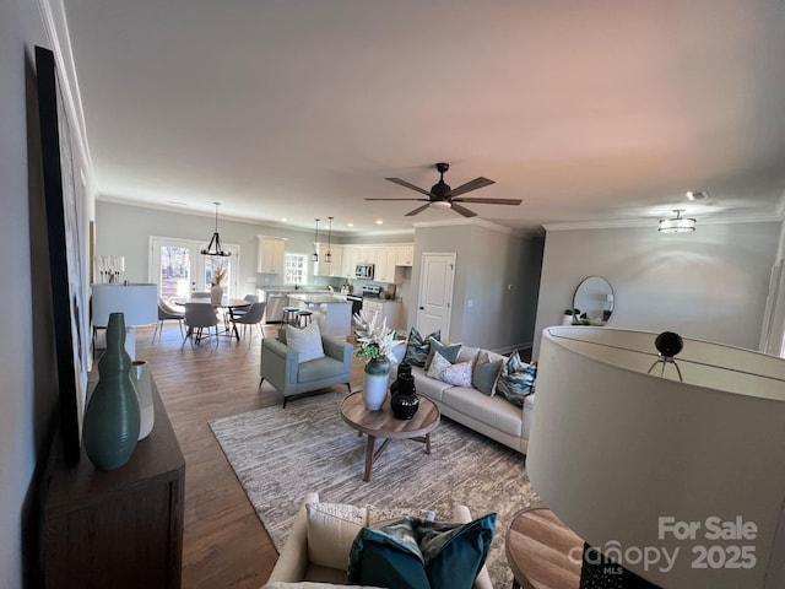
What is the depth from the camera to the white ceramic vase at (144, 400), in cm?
128.1
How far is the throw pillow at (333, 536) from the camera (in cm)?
118.1
